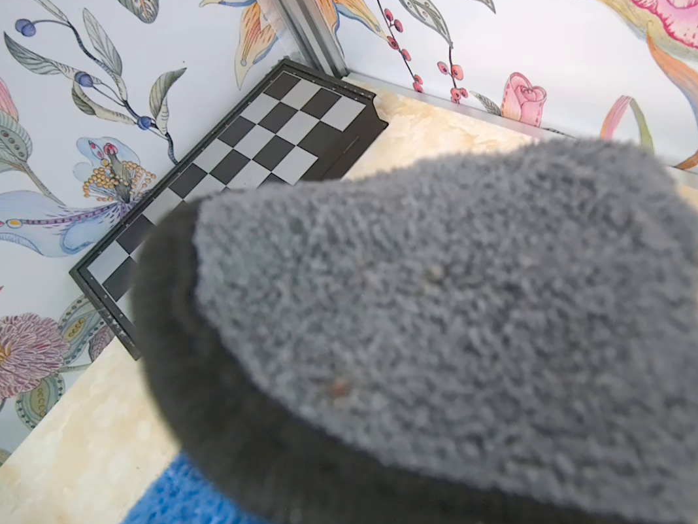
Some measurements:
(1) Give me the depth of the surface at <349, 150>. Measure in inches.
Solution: 17.6in from the camera.
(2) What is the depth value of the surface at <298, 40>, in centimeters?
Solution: I'd estimate 56.3cm.
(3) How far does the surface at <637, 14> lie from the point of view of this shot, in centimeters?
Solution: Around 28.2cm.
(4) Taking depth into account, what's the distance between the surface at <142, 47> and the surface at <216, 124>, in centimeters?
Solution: 9.2cm or so.
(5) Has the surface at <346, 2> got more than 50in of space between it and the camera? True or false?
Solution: False
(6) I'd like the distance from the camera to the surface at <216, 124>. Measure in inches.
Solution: 21.3in, roughly.
